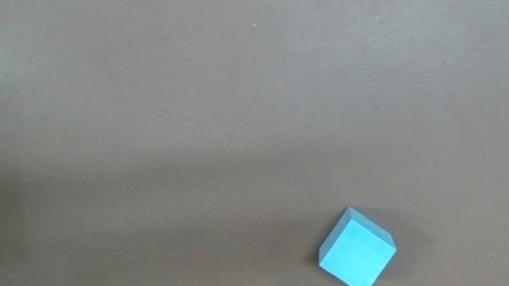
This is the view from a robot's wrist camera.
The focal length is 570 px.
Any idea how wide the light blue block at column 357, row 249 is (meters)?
0.065 m
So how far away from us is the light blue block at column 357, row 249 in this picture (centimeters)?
59.8 cm
